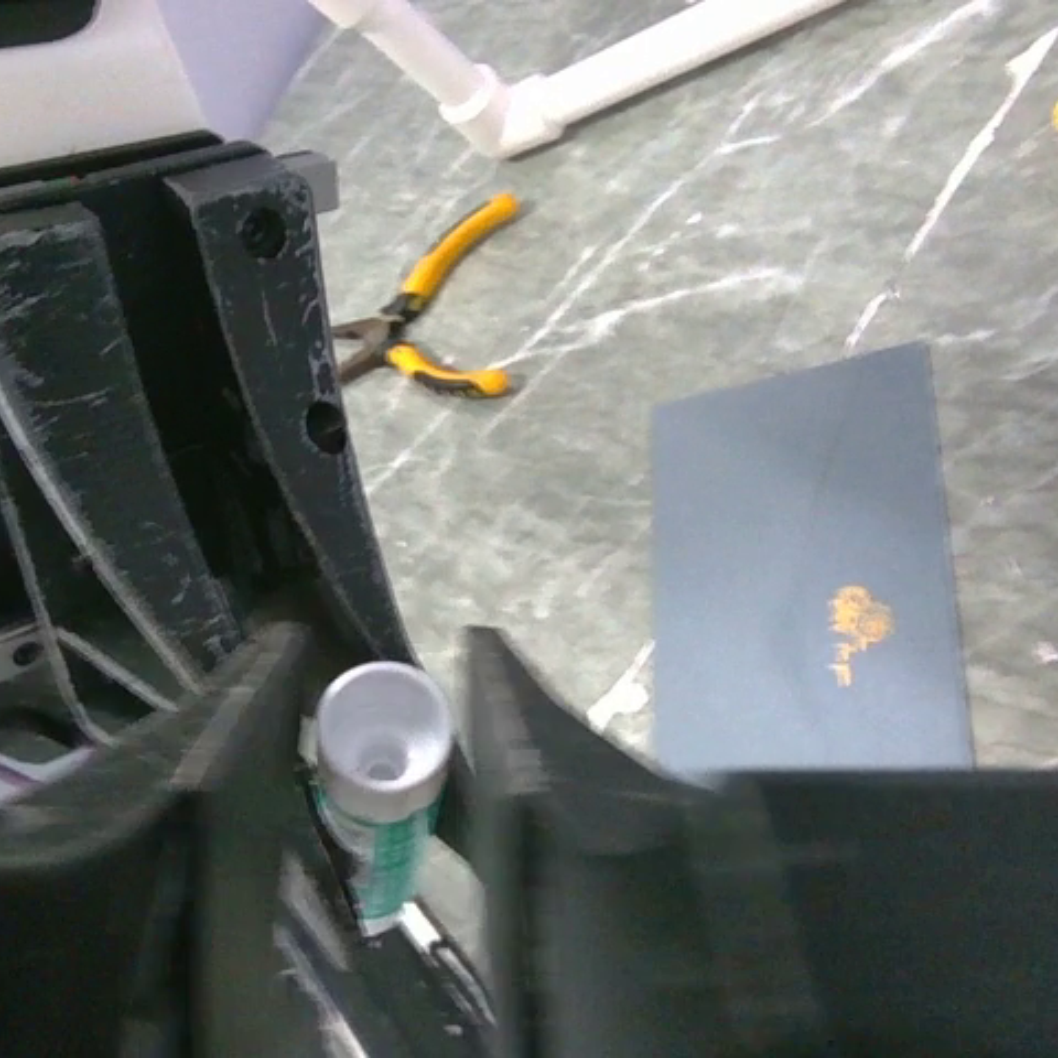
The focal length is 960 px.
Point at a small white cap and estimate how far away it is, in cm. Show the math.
Position in the image: (382, 717)
Endpoints: (385, 662), (385, 821)
Size in pixels = 821 − 662 = 159 px
Actual size ≈ 2.3 cm
Distance = focal length × actual size ÷ size in pixels = 960 × 2.3 ÷ 159 = 13.9 cm
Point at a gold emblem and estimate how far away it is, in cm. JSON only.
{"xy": [862, 616], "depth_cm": 33.8}
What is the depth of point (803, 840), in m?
0.03
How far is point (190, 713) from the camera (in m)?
0.11
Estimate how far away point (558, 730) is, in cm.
9.9
